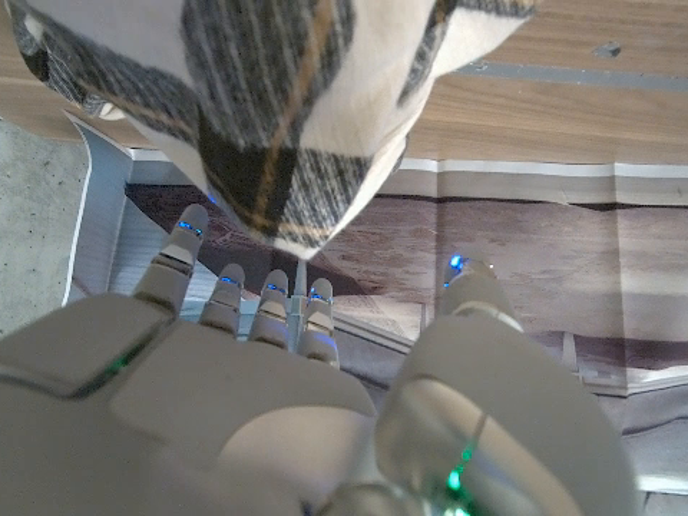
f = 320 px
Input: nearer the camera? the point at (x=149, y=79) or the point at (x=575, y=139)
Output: Going with the point at (x=149, y=79).
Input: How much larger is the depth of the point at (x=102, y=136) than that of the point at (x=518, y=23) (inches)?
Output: The point at (x=102, y=136) is 11.4 inches farther back.
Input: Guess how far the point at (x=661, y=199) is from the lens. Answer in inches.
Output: That's 18.8 inches.
